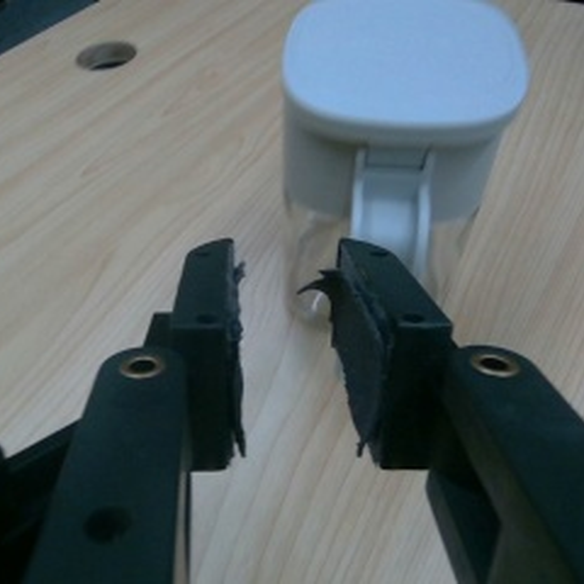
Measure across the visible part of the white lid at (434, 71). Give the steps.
True size ≈ 7.1 cm
Edges: (283, 71), (526, 71)
Size in pixels = 526 - 283 = 243 px
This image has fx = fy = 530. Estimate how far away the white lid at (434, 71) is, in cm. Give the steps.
Distance = focal length * true size / size in pixels = 530 * 7.1 / 243 = 15.5 cm
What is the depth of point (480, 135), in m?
0.145
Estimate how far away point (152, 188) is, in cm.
31.5
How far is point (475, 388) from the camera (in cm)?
7.0
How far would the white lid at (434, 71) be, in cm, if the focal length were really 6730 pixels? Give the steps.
Distance = focal length * true size / size in pixels = 6730 * 7.1 / 243 = 196.6 cm
